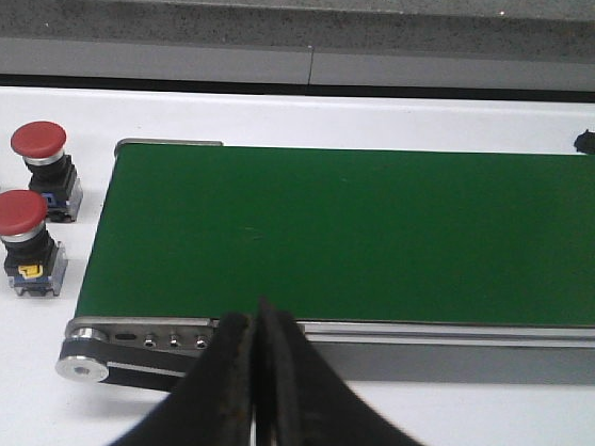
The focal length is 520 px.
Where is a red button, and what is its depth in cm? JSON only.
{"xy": [36, 140], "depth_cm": 37.7}
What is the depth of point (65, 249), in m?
0.41
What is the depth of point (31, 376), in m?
0.34
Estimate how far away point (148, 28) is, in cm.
49.9
